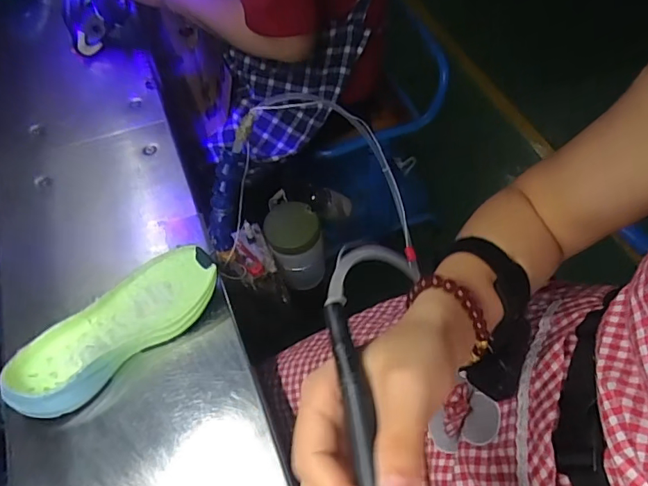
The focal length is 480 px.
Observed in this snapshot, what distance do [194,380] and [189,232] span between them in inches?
7.89

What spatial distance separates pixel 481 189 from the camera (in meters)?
1.563

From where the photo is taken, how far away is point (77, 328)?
0.551 metres

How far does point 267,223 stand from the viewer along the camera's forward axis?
0.676m

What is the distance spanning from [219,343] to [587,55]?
1.456m

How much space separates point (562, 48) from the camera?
137.2 centimetres

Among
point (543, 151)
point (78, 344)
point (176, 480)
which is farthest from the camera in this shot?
point (543, 151)

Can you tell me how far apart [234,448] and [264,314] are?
0.310m

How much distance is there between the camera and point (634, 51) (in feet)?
4.781

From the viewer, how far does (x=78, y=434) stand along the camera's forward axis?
515 mm

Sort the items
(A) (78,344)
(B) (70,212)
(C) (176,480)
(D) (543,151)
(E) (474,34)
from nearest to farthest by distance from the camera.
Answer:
(C) (176,480)
(A) (78,344)
(B) (70,212)
(E) (474,34)
(D) (543,151)

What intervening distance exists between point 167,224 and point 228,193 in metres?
0.152

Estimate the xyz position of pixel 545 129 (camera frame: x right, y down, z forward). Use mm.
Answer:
(802, -409, 1658)

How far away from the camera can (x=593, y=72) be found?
4.920 feet

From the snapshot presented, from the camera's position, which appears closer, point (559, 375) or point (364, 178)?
point (559, 375)

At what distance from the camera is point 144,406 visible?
0.522 meters

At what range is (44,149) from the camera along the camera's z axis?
0.776 metres

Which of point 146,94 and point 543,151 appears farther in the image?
point 543,151

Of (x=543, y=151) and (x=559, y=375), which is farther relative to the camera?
(x=543, y=151)

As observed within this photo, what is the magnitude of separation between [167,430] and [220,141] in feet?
2.030

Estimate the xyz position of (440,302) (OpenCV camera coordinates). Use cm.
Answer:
(6.6, 3.4, 26.3)

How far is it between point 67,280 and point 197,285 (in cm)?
17.9

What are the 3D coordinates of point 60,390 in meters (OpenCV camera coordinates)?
(-0.250, 0.144, 0.498)
